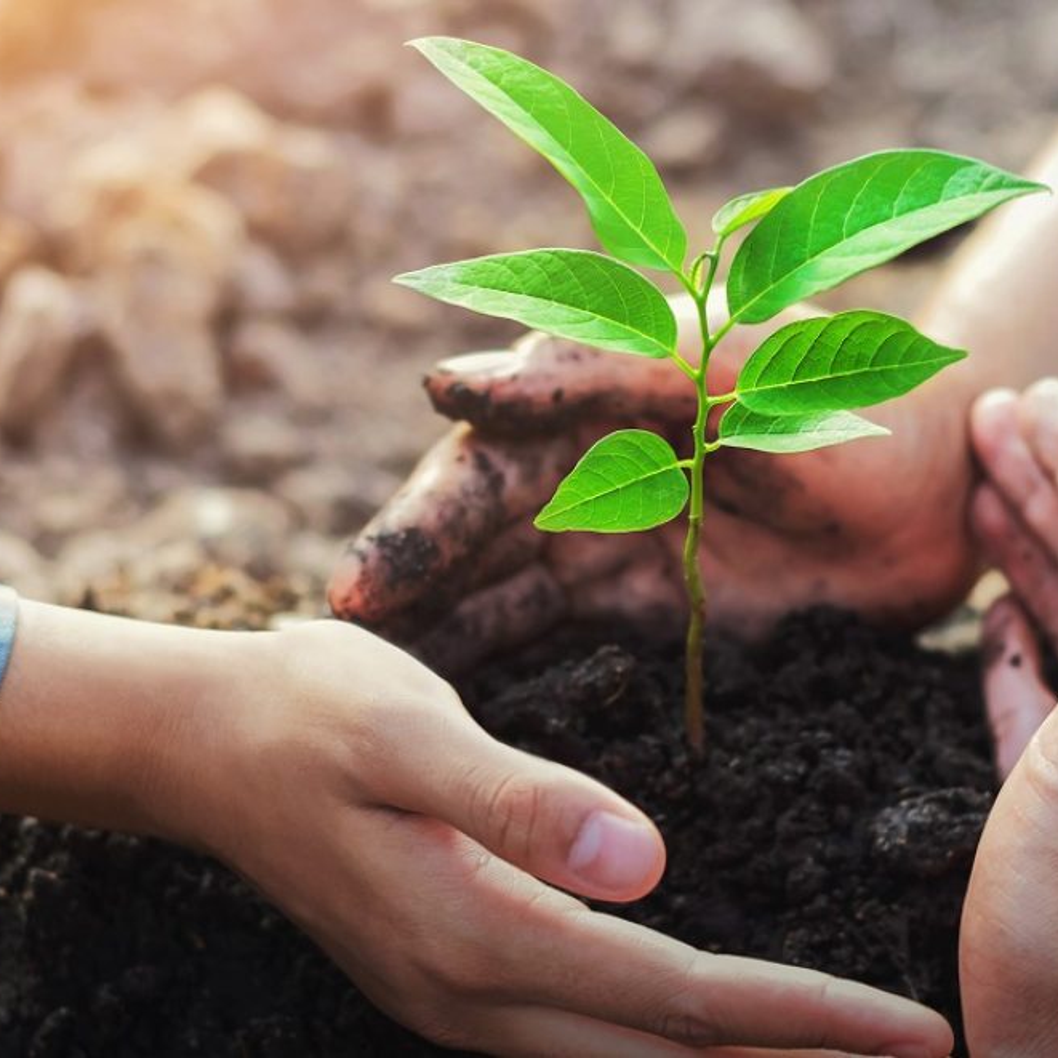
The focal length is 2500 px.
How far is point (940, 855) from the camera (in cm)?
55.5
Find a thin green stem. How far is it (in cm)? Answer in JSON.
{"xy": [697, 525], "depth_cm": 53.5}
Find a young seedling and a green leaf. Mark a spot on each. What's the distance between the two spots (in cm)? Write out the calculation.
Young seedling: pixel (757, 290), depth ≈ 51.1 cm
Green leaf: pixel (858, 223), depth ≈ 49.8 cm
Gap across the image ≈ 2.2 cm
Depth gap = 51.1 - 49.8 = 1.3 cm
Distance = √(gap across the image² + depth gap²) = √(2.2² + 1.3²) = 2.6 cm
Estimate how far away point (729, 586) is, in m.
0.643
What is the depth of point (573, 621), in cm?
63.8
